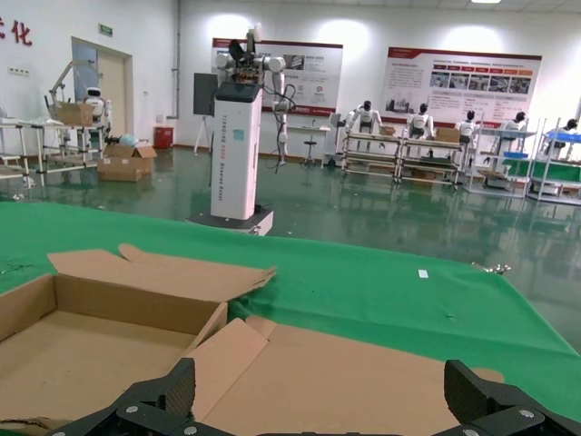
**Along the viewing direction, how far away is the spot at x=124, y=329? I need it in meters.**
0.459m

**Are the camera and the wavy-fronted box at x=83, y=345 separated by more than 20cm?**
yes

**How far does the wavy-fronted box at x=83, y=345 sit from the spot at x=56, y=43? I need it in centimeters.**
612.8cm

